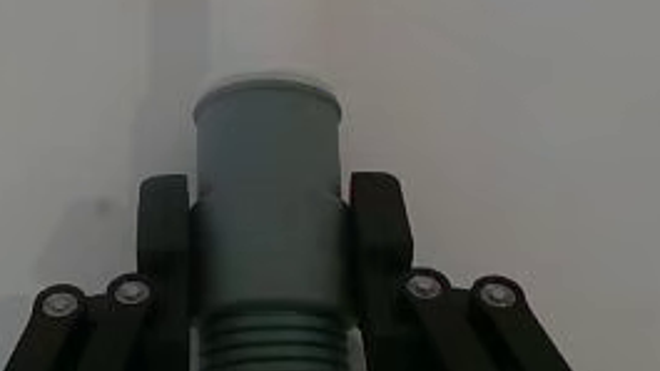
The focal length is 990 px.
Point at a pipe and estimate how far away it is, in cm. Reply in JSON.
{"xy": [262, 354], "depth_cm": 14.7}
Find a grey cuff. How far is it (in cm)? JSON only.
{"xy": [262, 153], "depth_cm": 16.0}
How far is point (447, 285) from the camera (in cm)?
14.7
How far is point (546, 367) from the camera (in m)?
0.133
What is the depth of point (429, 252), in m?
0.169
